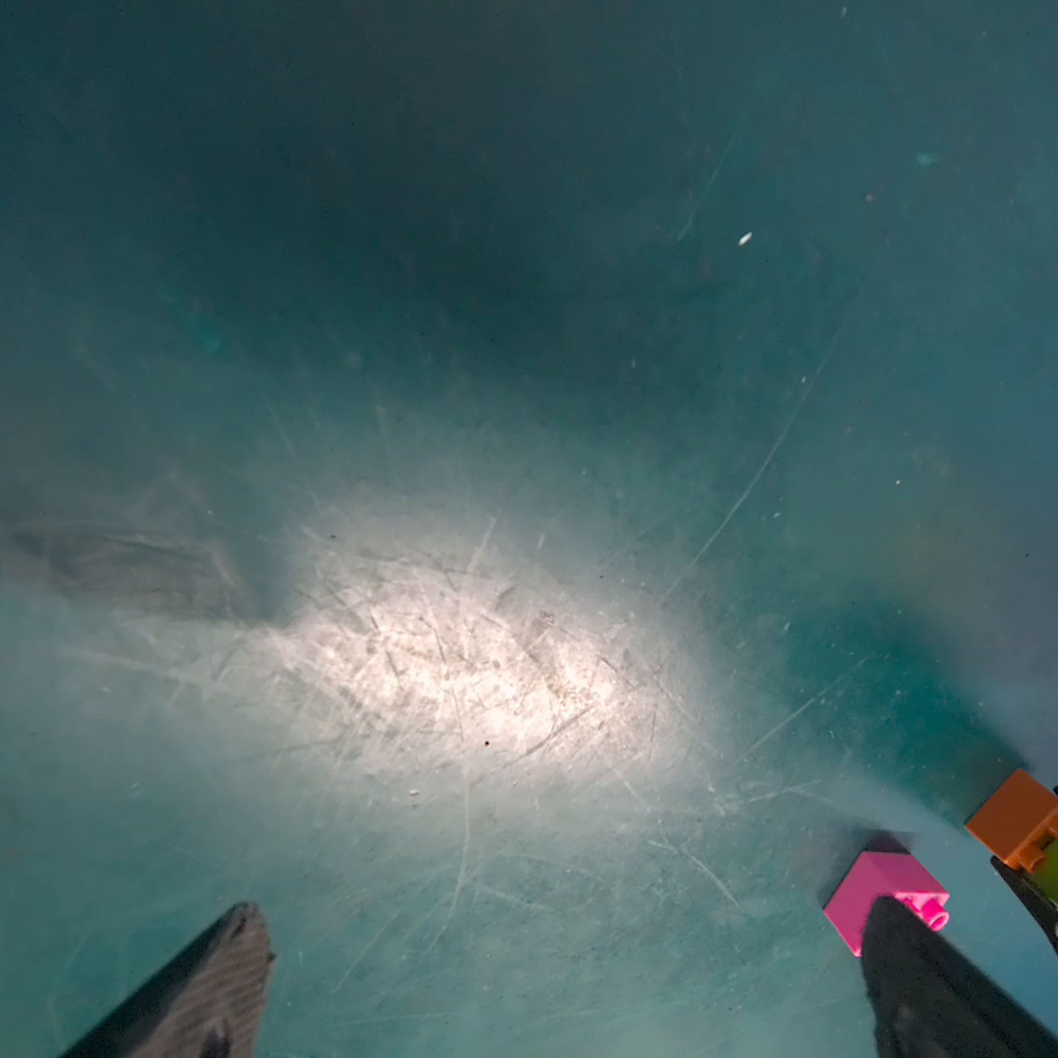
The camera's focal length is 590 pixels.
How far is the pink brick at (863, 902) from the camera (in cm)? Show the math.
Real size ≈ 4.4 cm
Edges: (825, 915), (936, 880)
Size in pixels = √((936 - 825)² + (915 - 880)²) = 116 px
Depth = focal length × real size / size in pixels = 590 × 4.4 / 116 = 22.4 cm
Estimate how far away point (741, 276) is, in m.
0.124
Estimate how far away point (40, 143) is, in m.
0.085
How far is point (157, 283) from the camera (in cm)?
9.6
